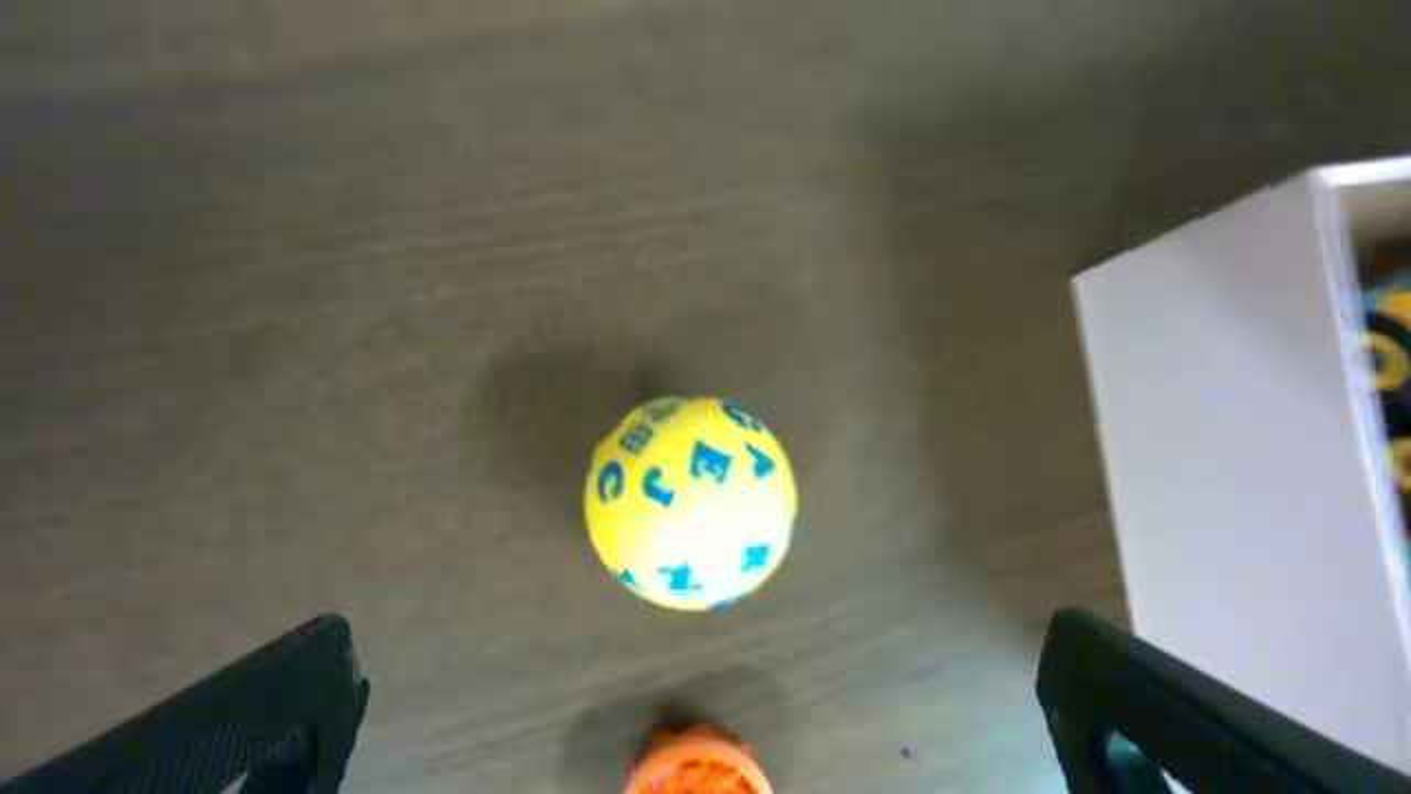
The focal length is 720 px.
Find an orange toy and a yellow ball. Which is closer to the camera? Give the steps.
Orange toy: at (697, 762), depth ≈ 23.2 cm
Yellow ball: at (688, 495), depth ≈ 19.8 cm
Compare the depths: 19.8 < 23.2
Answer: yellow ball
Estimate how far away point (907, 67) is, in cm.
28.3
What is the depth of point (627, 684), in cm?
25.4
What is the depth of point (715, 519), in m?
0.199
